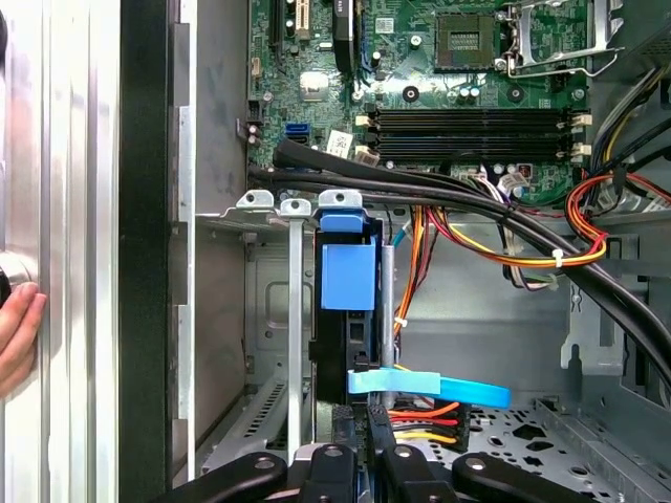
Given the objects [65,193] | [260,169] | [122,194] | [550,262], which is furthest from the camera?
[65,193]

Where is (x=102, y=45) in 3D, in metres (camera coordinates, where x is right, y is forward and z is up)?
(-0.190, 0.333, 0.171)

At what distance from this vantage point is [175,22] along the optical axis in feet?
0.52

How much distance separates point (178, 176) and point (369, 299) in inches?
3.46

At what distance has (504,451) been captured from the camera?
24.3cm

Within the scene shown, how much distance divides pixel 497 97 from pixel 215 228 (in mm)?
219

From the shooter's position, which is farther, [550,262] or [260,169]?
[260,169]

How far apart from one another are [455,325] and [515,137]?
0.473ft

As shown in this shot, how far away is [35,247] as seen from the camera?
1.117 feet

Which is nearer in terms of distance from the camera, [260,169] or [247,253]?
[260,169]

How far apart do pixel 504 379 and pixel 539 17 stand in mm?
268

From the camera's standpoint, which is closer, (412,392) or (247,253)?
(412,392)

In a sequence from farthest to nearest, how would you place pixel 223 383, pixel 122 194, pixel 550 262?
pixel 223 383, pixel 550 262, pixel 122 194

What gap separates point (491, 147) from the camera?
292mm

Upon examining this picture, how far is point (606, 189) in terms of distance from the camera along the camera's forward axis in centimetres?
27.6

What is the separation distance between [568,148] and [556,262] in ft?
0.38

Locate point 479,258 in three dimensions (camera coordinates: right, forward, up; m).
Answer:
(0.111, 0.319, -0.002)

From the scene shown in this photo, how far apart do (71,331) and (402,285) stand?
272 mm

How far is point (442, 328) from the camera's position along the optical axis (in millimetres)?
319

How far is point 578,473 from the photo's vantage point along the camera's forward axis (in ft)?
0.71

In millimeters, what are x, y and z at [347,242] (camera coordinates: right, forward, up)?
(5, 168, 6)

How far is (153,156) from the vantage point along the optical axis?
154 millimetres

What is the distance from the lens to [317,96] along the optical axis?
306mm
